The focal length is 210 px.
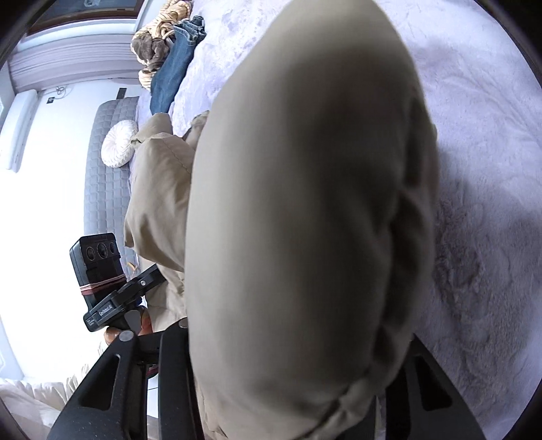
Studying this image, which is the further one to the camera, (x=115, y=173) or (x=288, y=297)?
(x=115, y=173)

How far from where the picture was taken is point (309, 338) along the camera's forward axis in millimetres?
47

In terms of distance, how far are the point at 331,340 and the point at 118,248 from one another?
157.2 centimetres

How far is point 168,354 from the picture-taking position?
6.1cm

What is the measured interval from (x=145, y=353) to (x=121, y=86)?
103.57 inches

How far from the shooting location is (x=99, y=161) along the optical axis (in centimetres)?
117.7

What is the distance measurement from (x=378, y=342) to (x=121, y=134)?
162.9 centimetres

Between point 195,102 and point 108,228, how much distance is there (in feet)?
4.302

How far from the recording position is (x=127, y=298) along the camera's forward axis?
0.163m

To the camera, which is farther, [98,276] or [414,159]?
[98,276]

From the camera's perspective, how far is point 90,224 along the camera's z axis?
112.9 cm

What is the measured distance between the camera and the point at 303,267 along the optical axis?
48mm

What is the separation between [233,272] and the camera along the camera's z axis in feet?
0.173

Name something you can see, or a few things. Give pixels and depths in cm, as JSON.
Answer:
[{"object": "round cushion", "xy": [118, 142], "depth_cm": 109.5}, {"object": "grey quilted bench", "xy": [108, 169], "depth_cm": 121.1}]

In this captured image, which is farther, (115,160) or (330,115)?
(115,160)

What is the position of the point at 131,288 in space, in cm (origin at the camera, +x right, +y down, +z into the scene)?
(-13.1, 5.7, 16.8)

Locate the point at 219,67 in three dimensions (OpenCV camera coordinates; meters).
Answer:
(-0.074, -0.264, 0.254)

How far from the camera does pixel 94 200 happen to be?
1.156m
